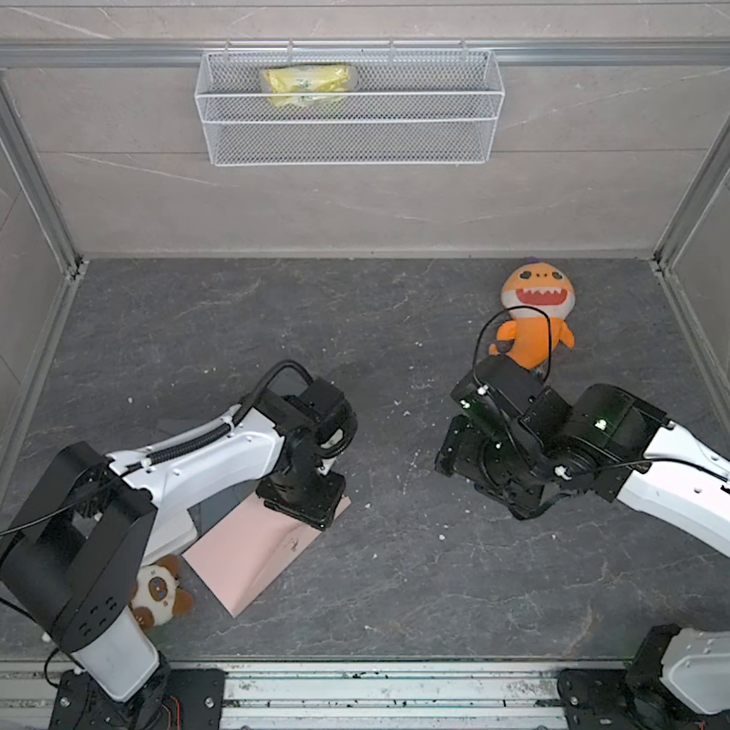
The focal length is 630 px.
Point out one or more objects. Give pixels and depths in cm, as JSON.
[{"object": "yellow packet in basket", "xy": [310, 88], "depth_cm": 85.3}]
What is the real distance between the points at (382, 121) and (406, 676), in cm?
76.6
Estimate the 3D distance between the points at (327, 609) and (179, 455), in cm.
41.7
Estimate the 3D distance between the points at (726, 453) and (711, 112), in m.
0.550
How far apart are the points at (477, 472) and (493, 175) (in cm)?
64.6
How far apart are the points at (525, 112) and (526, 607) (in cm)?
74.7
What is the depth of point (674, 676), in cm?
62.0
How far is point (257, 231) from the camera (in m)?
1.233
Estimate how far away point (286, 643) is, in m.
0.798
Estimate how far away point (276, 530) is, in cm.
87.8
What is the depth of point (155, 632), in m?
0.797
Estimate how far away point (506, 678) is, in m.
0.783
